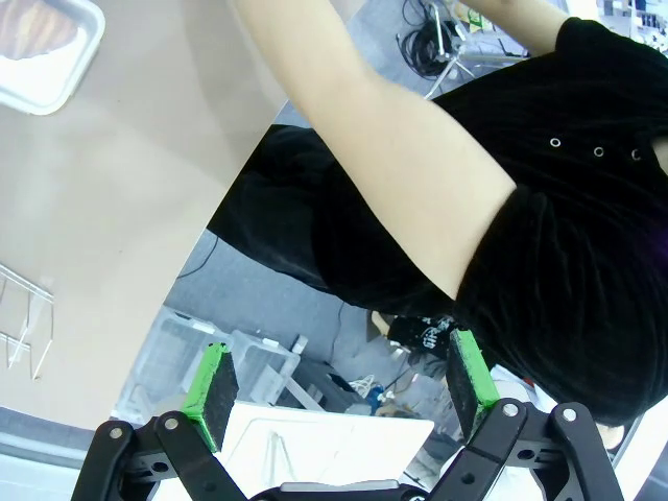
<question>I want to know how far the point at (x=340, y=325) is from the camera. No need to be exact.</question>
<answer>8ft.</answer>
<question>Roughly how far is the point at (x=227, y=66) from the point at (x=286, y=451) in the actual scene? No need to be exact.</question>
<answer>3ft.</answer>
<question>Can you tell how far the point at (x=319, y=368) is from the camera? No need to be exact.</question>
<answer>7ft.</answer>
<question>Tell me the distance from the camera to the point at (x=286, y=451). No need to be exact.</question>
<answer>3ft.</answer>
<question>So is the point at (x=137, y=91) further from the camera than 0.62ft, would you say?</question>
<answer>Yes.</answer>
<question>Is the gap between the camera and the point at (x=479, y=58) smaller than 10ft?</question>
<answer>Yes.</answer>
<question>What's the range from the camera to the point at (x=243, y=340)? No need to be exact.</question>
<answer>6ft.</answer>
